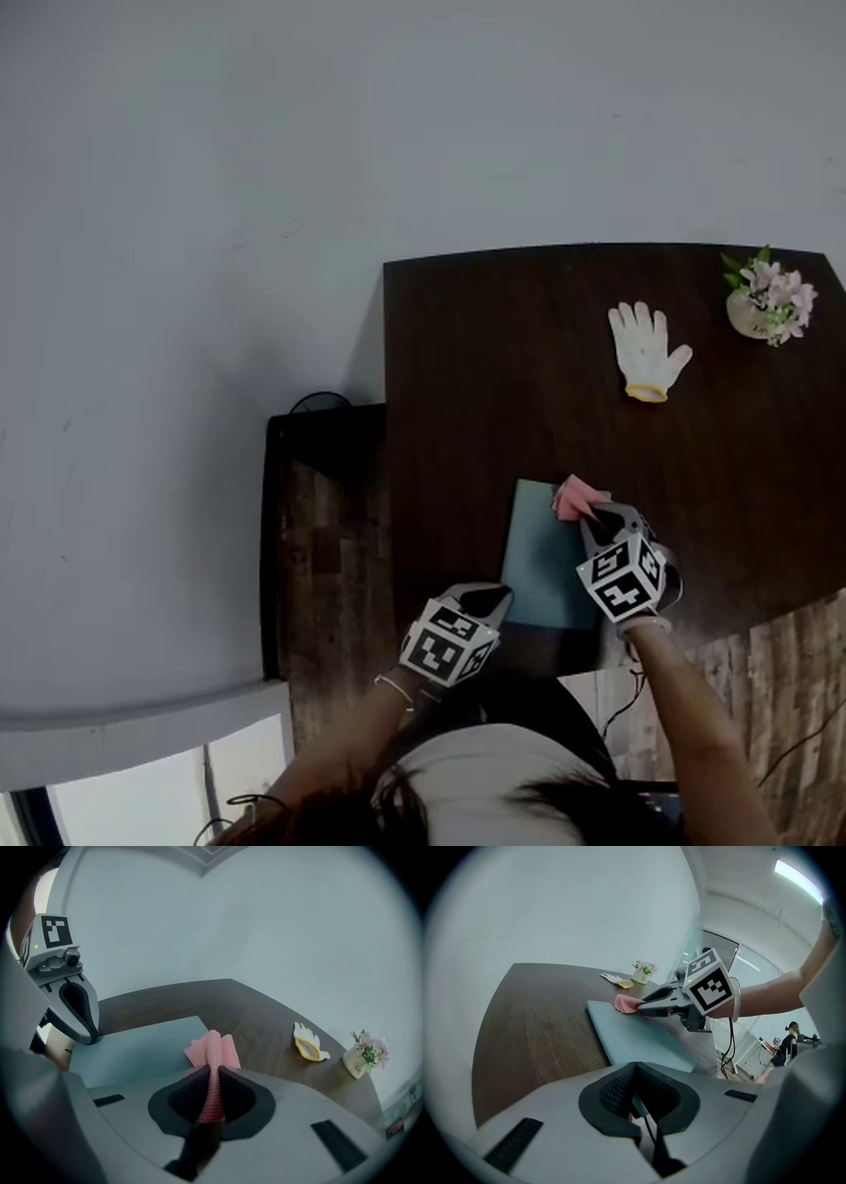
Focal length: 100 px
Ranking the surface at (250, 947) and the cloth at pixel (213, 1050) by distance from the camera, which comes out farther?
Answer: the surface at (250, 947)
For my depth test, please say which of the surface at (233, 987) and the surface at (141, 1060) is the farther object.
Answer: the surface at (233, 987)
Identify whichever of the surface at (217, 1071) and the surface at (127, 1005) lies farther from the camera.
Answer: the surface at (127, 1005)
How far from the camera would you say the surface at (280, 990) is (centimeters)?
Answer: around 48.3 centimeters
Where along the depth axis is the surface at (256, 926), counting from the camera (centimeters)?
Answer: around 43.9 centimeters
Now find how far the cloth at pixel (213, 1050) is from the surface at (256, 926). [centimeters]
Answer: around 69.4 centimeters
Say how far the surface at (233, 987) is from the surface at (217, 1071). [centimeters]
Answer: around 44.7 centimeters
